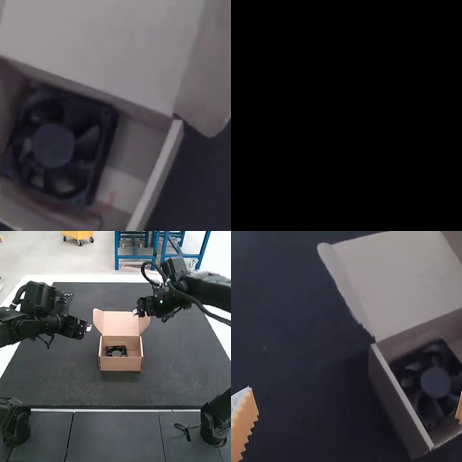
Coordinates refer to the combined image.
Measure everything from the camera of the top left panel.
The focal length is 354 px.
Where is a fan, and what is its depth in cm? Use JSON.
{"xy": [60, 149], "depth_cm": 31.5}
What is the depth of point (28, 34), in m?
0.273
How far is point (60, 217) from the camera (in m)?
0.323
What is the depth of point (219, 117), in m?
0.177
